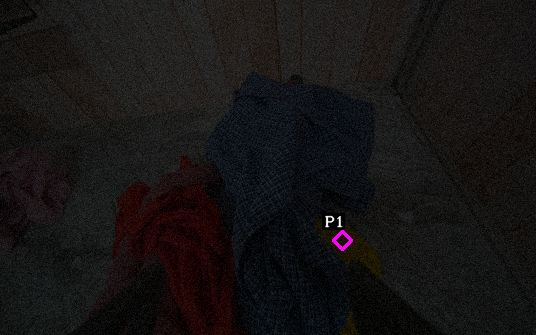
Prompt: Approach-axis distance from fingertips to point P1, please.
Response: 9.5 cm.

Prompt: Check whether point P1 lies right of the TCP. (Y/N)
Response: Y.

